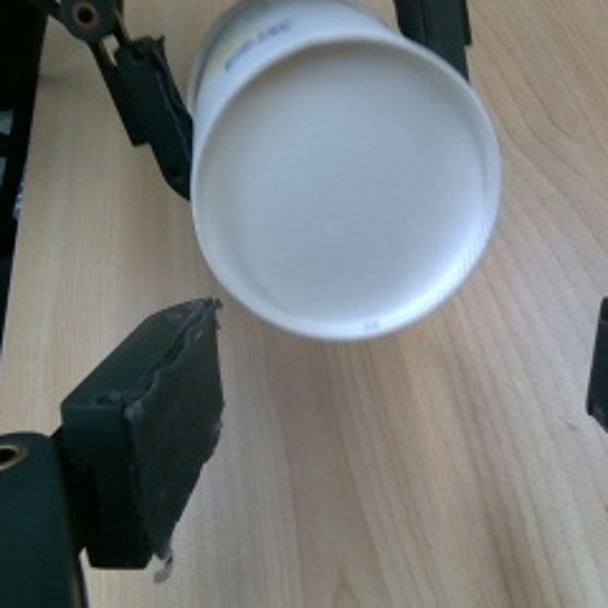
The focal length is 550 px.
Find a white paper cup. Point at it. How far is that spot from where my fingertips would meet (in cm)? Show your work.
Where the fingertips would meet: pixel (404, 335), depth ≈ 11.2 cm
White paper cup: pixel (345, 178), depth ≈ 10.5 cm
Ahead = object depth - fingertip depth = 10.5 - 11.2 = -0.7 cm
Right of the fingertips ≈ -1.2 cm
Down from the fingertips ≈ -3.0 cm
Distance = √(ahead² + right² + down²) = √((-0.7)² + (-1.2)² + (-3.0)²) = 3.3 cm
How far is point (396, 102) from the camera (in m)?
0.100
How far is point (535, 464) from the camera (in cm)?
16.7
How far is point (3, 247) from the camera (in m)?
0.364
